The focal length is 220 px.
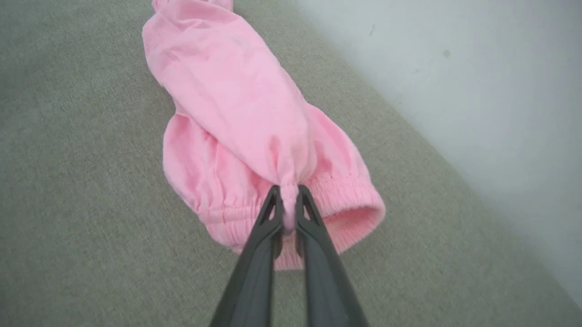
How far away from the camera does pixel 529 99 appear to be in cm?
25.8

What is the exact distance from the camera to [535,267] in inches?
9.12

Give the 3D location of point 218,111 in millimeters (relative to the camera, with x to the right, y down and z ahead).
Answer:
(-48, -34, 150)

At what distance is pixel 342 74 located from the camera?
1.001 ft

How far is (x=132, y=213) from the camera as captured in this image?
176 mm

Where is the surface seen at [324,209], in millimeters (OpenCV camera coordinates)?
(19, 26, 124)

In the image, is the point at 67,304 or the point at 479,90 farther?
the point at 479,90

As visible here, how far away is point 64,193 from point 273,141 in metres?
0.19

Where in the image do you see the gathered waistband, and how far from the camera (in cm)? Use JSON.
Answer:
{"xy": [350, 199], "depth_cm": 12.5}

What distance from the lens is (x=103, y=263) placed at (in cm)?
16.2

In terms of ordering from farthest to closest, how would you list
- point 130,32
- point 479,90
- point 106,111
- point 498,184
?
point 498,184 > point 479,90 > point 130,32 > point 106,111

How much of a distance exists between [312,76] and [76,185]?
267mm

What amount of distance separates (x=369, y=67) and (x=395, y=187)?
28.8 centimetres

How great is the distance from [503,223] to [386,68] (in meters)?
0.29

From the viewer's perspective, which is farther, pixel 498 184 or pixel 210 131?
pixel 498 184

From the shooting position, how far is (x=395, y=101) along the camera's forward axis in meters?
0.42

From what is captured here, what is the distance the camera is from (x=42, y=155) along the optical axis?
189 mm

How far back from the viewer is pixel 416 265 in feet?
0.66
